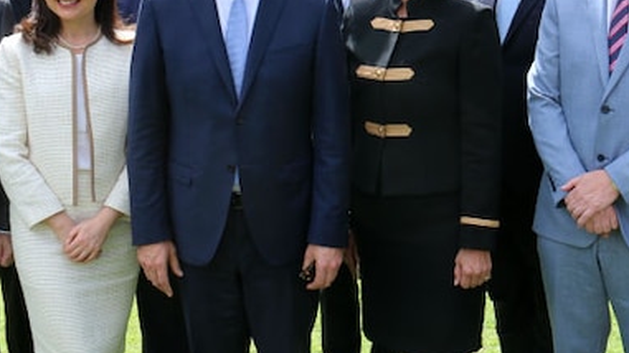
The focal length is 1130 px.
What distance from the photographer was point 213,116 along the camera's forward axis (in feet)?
12.2

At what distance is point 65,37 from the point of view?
3903mm

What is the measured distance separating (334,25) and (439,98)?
0.44 m

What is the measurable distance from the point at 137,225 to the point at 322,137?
0.68 m

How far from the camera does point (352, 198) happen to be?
3.94 m

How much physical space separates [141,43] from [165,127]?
290 mm

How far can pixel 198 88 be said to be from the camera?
3733 mm

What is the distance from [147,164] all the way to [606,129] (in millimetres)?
1526

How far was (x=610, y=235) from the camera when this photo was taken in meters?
3.74

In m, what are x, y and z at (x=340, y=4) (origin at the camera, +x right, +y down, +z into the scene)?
(0.12, -0.75, 4.88)

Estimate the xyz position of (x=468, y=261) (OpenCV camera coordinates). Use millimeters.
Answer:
(514, 284, 3744)

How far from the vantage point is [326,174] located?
375cm

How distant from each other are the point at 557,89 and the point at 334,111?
2.58 feet

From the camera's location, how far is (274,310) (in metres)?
3.87

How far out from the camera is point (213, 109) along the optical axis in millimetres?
3730

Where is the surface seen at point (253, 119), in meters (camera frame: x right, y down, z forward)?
(-0.20, -0.19, 3.71)

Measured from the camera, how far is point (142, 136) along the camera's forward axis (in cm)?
373

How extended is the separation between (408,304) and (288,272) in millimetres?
424
